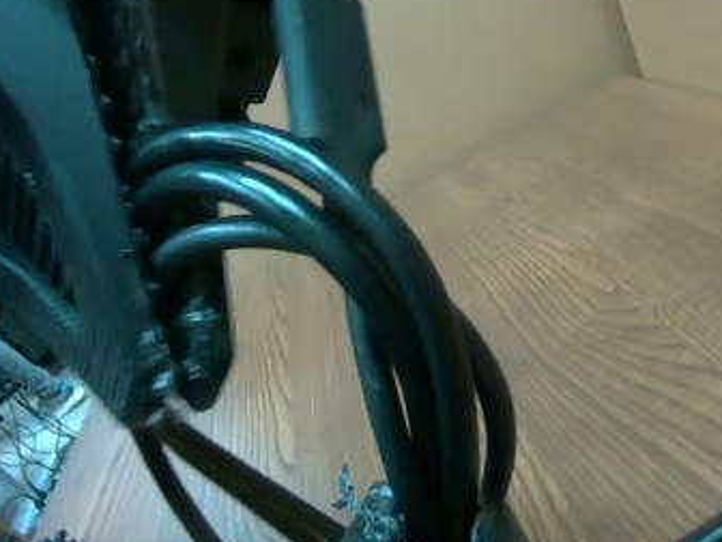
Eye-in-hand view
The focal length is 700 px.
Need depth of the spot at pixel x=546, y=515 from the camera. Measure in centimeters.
Depth: 37.8 cm.

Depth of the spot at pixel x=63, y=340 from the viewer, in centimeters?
Approximately 10.6 cm.

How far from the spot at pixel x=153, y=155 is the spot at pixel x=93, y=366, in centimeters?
Best guess: 3.0 cm.

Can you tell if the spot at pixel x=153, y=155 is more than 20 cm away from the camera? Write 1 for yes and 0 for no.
0

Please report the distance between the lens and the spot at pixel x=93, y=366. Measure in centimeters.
10.0 cm, roughly.

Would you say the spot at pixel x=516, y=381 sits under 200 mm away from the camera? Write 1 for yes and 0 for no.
0

